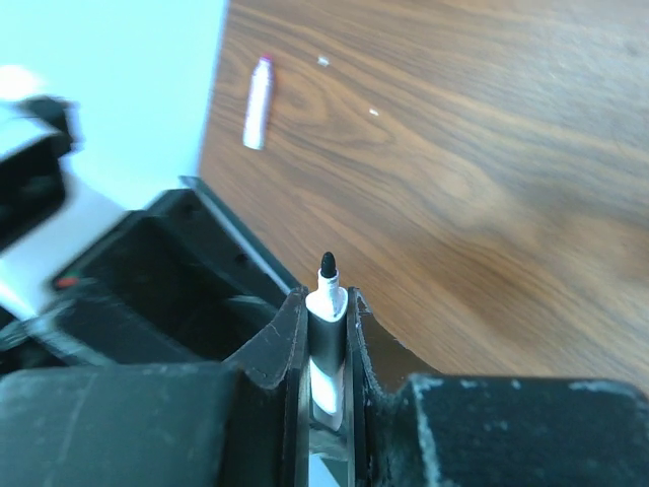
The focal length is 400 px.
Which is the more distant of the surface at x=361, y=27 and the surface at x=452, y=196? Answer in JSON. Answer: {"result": "surface at x=361, y=27"}
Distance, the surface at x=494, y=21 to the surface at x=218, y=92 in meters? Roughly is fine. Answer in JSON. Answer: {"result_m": 0.39}
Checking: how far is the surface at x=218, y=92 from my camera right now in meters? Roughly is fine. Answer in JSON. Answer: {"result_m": 0.54}
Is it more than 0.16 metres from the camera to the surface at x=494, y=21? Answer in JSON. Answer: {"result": true}
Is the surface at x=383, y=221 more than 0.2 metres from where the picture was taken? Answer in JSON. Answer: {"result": true}
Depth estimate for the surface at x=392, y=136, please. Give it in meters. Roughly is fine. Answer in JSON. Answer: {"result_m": 0.33}
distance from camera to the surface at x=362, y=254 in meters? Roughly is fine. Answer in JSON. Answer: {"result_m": 0.36}
